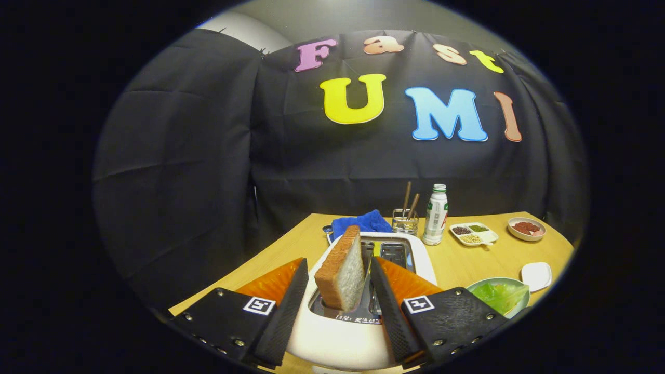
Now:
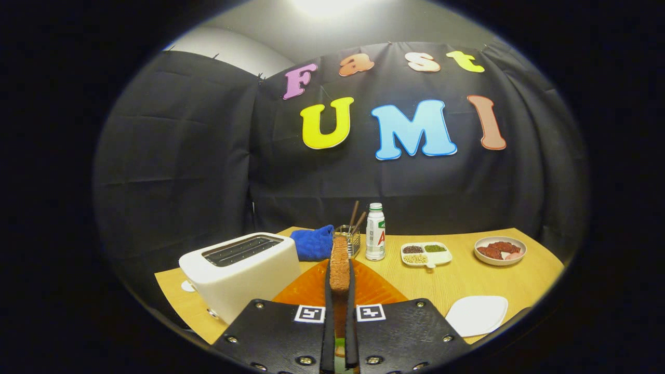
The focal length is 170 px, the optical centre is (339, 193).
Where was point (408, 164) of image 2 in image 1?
[444, 147]
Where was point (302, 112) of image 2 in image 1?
[322, 84]
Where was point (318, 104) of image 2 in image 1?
[342, 78]
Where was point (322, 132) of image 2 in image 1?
[350, 106]
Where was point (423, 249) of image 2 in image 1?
[469, 229]
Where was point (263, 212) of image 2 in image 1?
[269, 199]
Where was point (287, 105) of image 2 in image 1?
[300, 77]
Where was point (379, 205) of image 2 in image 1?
[443, 187]
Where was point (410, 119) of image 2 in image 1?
[445, 104]
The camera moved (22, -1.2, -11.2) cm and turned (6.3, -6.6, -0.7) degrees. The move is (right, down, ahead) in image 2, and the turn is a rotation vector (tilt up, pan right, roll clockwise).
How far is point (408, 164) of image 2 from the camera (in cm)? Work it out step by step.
Same point in image 1: (444, 147)
Lens distortion: too large to triangulate
Estimated depth: about 66.5 cm
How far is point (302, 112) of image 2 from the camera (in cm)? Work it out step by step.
Same point in image 1: (322, 84)
Lens distortion: too large to triangulate
Estimated depth: about 87.7 cm
